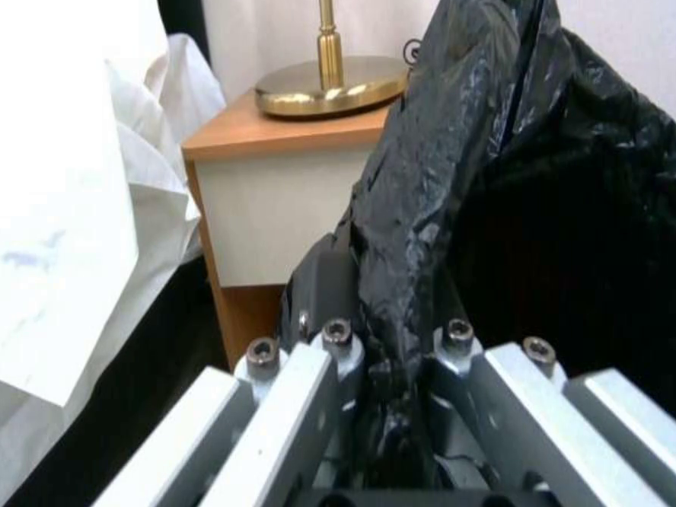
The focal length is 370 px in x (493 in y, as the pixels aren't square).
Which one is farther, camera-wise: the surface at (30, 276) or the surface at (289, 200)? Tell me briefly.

The farther one is the surface at (289, 200).

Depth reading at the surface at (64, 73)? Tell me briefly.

Around 23.2 cm.

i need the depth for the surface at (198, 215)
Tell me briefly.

Approximately 41.5 cm.

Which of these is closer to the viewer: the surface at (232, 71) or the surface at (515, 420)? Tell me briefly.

The surface at (515, 420).

